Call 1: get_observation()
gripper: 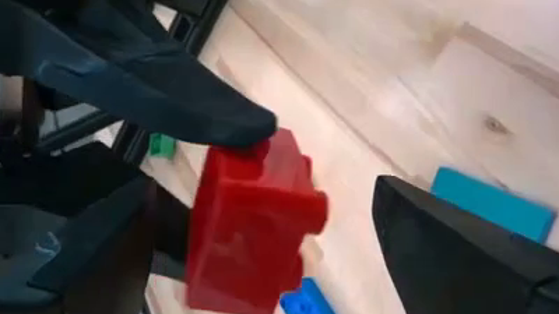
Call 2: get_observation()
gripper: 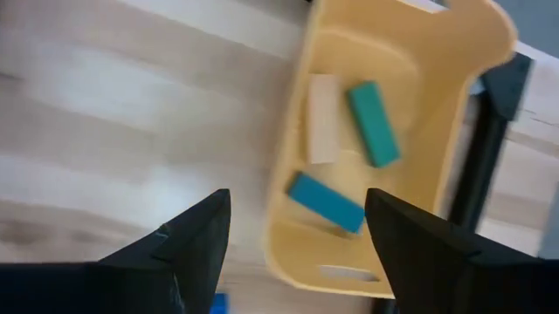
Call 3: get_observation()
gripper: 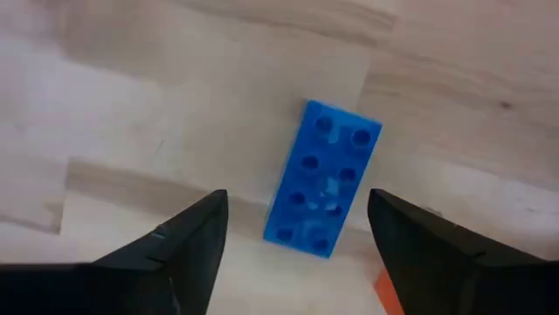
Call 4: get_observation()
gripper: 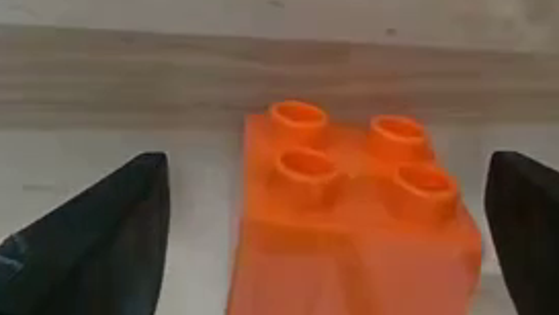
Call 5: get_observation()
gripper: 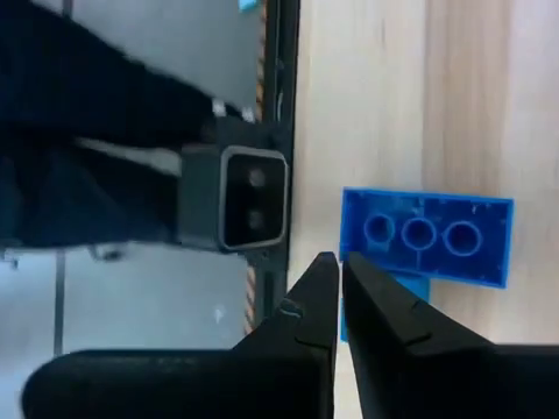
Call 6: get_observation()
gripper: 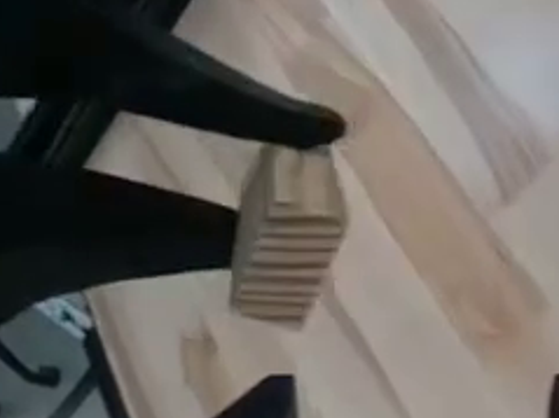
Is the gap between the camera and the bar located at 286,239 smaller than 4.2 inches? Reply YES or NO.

NO.

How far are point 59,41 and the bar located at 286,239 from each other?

2.3 inches

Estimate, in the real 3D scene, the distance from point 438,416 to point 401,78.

Around 6.7 inches.

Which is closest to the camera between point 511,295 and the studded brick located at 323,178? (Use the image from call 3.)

Going with point 511,295.

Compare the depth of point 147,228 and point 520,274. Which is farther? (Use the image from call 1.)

Point 147,228 is more distant.

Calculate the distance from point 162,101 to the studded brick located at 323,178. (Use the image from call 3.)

It comes to 3.2 inches.

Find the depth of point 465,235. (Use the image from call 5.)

I'd say 5.8 inches.

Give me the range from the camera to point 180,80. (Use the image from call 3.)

The camera is 5.1 inches from point 180,80.

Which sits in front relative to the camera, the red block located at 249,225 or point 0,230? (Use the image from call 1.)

The closer one is the red block located at 249,225.

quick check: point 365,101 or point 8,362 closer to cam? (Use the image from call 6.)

The closer one is point 365,101.

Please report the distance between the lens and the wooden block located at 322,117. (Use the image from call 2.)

The camera is 9.2 inches from the wooden block located at 322,117.

